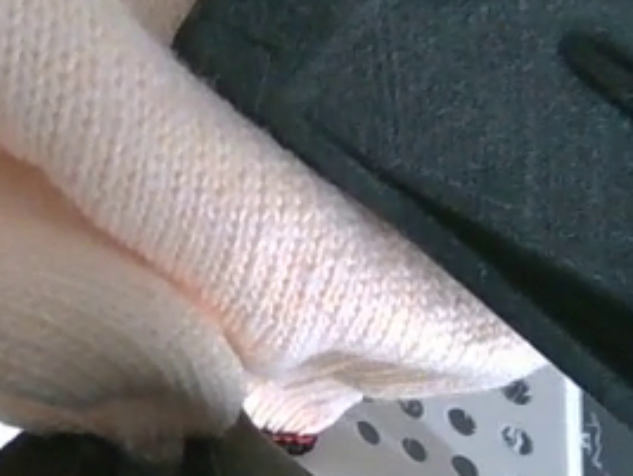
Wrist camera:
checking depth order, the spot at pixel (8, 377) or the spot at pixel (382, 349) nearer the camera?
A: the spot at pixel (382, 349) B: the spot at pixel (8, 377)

B: the spot at pixel (8, 377)

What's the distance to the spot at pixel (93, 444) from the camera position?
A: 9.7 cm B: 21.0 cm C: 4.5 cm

A: 9.7 cm

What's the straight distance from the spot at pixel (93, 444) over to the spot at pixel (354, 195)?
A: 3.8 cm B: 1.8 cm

A: 3.8 cm

